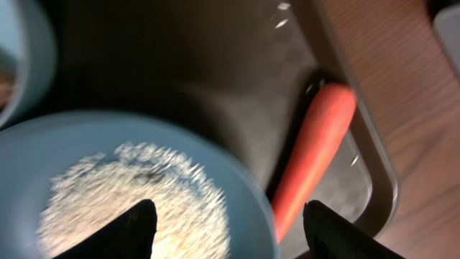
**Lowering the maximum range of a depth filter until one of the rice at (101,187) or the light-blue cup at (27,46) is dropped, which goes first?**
the rice

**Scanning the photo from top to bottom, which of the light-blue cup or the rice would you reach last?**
the rice

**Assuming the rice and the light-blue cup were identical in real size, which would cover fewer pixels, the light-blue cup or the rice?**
the rice

